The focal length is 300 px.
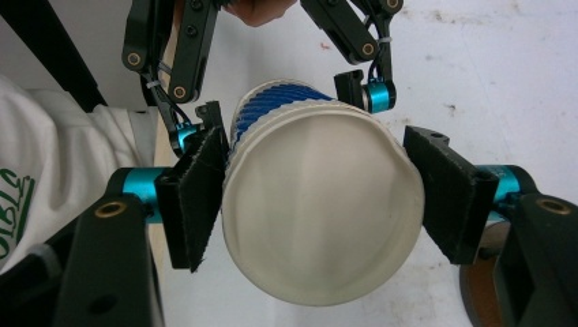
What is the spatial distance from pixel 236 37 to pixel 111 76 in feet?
3.057

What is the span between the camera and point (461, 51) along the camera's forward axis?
1.014 feet

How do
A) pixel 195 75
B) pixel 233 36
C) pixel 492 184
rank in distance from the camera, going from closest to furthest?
pixel 492 184, pixel 195 75, pixel 233 36

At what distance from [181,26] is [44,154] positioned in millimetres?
229

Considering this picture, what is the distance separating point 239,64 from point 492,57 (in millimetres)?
263

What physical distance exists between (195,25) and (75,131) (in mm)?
259

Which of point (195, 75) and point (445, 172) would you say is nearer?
point (445, 172)

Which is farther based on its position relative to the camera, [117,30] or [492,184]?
[117,30]

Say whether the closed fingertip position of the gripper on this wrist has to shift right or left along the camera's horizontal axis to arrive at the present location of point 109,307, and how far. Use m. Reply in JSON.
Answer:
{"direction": "left", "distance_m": 0.037}

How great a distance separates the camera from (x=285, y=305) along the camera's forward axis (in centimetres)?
20.8

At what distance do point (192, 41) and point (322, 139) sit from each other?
0.270ft

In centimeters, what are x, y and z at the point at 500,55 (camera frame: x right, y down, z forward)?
(22.3, -11.4, 31.0)

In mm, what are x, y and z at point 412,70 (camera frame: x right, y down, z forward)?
(123, -93, 295)

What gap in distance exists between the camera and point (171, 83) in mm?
130

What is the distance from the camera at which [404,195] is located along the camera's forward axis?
3.32 inches

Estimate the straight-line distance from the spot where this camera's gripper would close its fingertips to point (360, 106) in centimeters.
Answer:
5.0

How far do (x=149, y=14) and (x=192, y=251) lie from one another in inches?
4.01

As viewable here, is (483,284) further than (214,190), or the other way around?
(483,284)

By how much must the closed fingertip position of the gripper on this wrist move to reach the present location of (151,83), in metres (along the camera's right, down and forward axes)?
(-0.071, -0.042, 0.021)

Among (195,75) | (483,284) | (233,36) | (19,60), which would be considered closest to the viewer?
(195,75)

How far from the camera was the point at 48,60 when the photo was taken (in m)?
0.422

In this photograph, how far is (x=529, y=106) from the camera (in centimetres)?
28.6

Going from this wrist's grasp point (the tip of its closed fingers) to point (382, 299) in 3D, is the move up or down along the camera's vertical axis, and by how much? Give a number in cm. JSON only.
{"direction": "down", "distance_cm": 9.1}

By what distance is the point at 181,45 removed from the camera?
12.6cm

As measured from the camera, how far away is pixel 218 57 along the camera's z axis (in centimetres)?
28.8

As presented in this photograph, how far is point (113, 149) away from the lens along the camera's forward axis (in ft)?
1.052

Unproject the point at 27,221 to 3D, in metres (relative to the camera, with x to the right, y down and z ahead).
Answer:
(-0.210, 0.047, 0.236)
